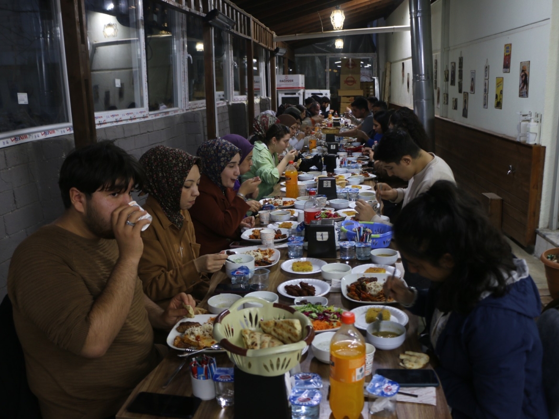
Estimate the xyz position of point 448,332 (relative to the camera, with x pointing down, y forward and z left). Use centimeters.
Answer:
(39, 155, -53)

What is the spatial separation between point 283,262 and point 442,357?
48.0 inches

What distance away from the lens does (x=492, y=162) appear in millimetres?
6259

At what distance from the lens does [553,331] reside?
1.67 metres

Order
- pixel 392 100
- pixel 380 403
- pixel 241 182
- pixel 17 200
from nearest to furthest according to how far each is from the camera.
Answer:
pixel 380 403
pixel 17 200
pixel 241 182
pixel 392 100

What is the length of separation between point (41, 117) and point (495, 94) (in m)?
5.37

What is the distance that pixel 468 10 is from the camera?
739 cm

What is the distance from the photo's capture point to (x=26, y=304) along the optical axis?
1.53m

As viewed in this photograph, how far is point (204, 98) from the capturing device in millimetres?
7619

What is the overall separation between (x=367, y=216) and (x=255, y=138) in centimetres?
315

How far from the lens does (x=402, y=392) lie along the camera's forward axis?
1484 mm

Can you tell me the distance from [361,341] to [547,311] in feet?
2.65

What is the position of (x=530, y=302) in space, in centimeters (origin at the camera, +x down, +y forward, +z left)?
(28, 147, -75)

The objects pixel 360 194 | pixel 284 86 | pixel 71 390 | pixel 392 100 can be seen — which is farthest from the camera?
pixel 392 100

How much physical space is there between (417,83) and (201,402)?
746cm

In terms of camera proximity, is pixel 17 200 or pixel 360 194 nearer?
pixel 17 200

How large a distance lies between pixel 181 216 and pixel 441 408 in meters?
1.64

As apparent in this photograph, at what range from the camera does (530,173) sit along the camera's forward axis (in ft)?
16.2

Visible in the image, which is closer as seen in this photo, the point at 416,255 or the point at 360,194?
the point at 416,255

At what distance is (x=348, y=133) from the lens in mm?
8362

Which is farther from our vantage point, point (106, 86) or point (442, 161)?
point (106, 86)

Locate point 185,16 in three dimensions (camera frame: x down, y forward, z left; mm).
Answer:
(-2577, 6624, 1251)

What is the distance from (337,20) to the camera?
377 inches
